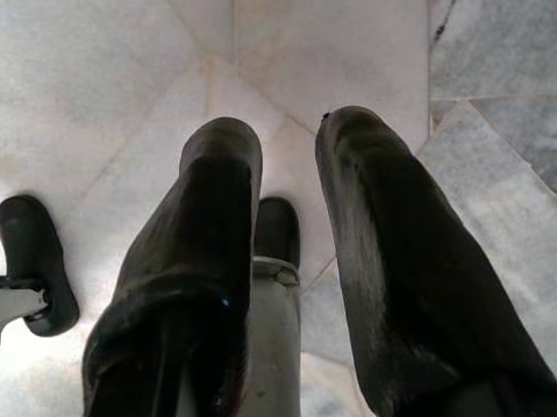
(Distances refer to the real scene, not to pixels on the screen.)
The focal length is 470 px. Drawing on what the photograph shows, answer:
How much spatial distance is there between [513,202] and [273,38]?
390 mm

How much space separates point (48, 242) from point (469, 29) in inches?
24.42

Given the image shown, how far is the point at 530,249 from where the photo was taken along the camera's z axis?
658mm

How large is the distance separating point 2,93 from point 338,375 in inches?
23.29

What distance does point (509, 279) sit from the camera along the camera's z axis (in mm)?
667

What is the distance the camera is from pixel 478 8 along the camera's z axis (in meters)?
0.605

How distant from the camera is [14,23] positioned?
1.993 ft

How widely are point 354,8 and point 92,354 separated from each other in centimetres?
60.6

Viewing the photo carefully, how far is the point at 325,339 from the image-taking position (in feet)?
2.184

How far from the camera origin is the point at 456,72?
61.5 centimetres

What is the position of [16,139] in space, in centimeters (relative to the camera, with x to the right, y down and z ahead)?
(-34.9, -9.1, 62.7)

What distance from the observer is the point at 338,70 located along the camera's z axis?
2.011ft

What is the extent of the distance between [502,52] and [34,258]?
2.202 feet

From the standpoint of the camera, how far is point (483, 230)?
667 mm

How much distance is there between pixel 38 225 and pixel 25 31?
0.256 m

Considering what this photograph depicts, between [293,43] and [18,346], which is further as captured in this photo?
[18,346]

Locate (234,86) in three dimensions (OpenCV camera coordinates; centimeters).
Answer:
(-5.9, -16.0, 61.6)

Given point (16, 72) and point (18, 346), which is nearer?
point (16, 72)

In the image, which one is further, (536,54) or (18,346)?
(18,346)

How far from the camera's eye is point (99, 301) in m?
0.651

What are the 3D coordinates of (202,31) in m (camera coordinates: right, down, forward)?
(-0.099, -0.230, 0.607)
